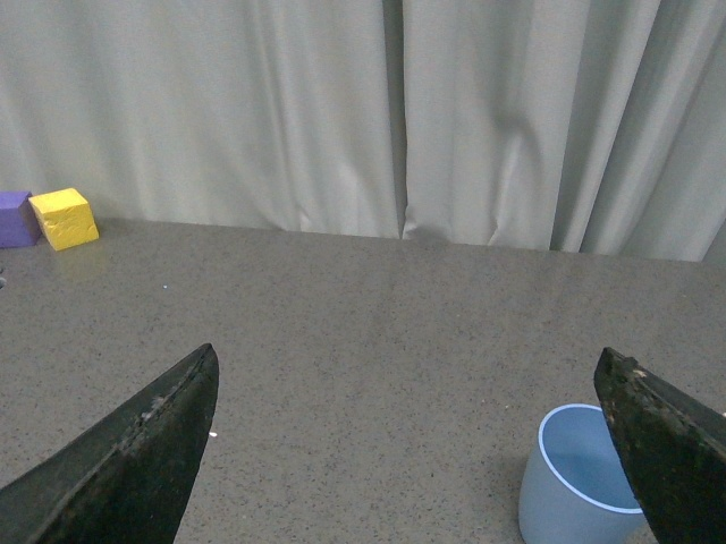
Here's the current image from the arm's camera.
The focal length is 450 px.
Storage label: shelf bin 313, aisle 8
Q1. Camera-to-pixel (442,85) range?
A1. roughly 22.4 inches

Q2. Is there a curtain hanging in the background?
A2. Yes, a pale grey curtain hangs across the background.

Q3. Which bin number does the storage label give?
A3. The label gives bin number 313.

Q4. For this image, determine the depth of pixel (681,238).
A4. roughly 27.2 inches

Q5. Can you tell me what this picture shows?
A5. A gripper's two dark fingers reach over a grey-brown speckled surface with a light blue cup, a yellow block and a purple block on it, in front of a pale curtain.

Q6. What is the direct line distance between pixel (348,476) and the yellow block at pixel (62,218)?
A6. roughly 20.8 inches

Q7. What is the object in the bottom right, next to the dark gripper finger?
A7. A light blue cup

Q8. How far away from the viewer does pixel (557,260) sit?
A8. roughly 27.2 inches

